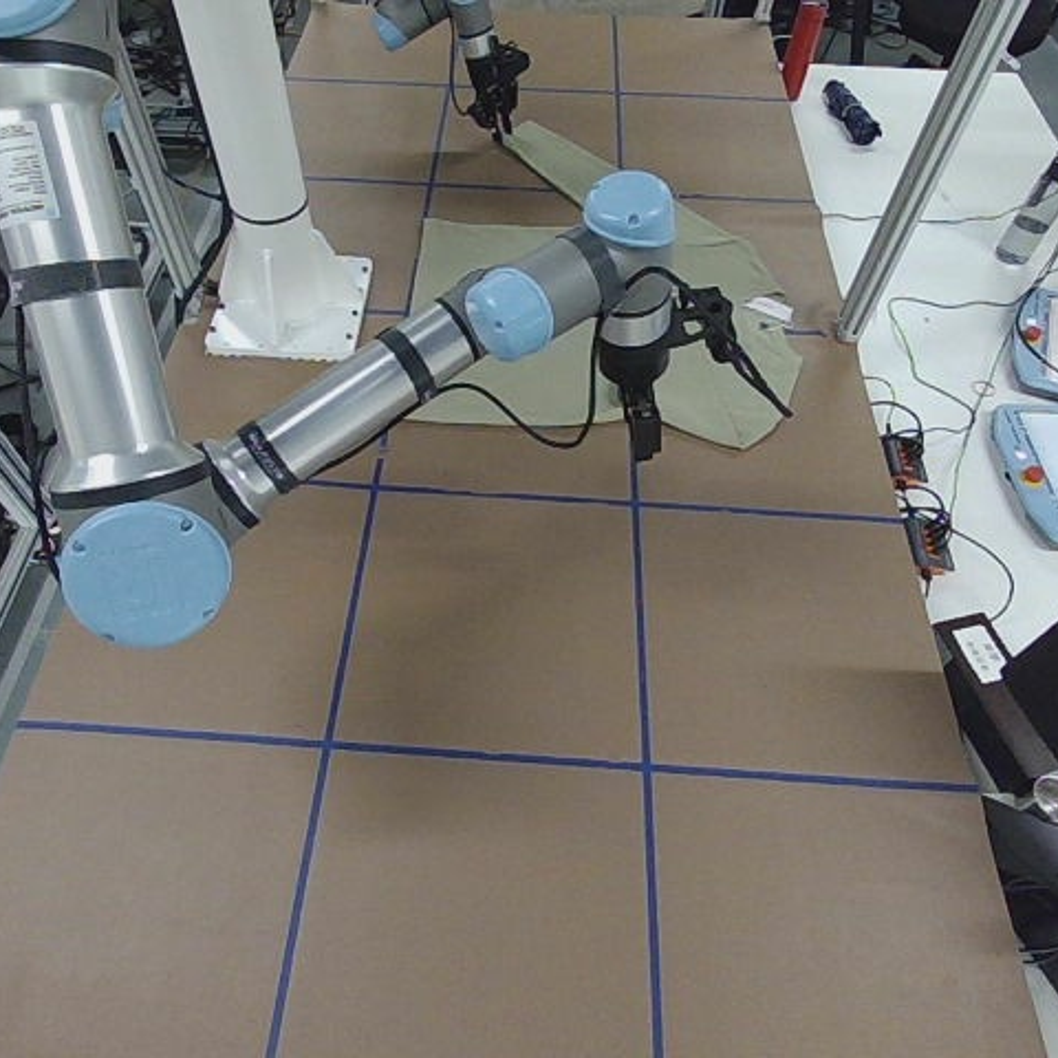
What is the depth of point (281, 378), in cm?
138.8
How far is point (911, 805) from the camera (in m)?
0.978
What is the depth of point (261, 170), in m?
1.198
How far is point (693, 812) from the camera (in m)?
0.975
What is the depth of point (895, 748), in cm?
101.9
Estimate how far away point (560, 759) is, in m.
1.009
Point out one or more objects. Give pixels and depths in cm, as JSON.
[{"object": "white hang tag", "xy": [761, 305], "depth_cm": 149.2}, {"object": "white base plate", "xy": [285, 294], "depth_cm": 138.1}, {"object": "aluminium frame post", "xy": [984, 42], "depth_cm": 102.1}, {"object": "dark blue folded umbrella", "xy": [858, 117], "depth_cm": 199.4}, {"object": "red cylinder bottle", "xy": [805, 34], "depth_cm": 197.3}]
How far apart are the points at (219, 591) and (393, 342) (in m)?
0.302
